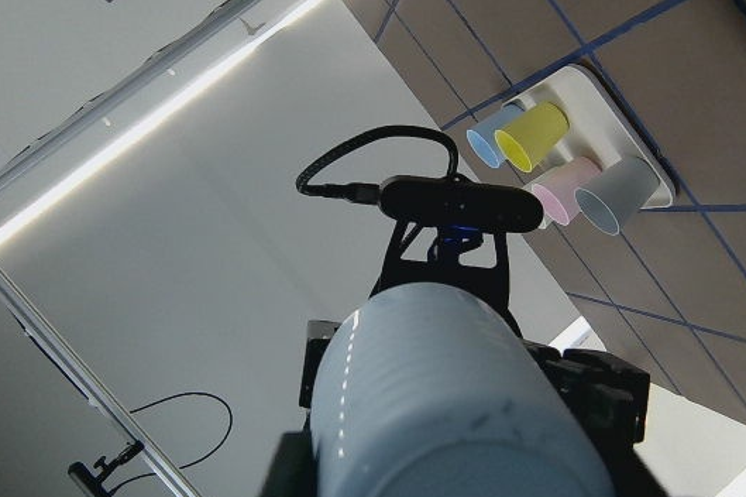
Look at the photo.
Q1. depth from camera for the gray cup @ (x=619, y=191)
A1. 31.6 inches.

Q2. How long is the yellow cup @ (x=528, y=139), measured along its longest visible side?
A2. 3.8 inches.

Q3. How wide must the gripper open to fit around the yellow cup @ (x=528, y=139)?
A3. 2.4 inches.

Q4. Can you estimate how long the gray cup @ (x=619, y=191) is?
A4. 4.0 inches.

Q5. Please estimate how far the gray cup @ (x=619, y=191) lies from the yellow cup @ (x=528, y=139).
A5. 6.1 inches.

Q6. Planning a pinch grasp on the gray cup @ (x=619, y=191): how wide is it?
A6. 2.5 inches.

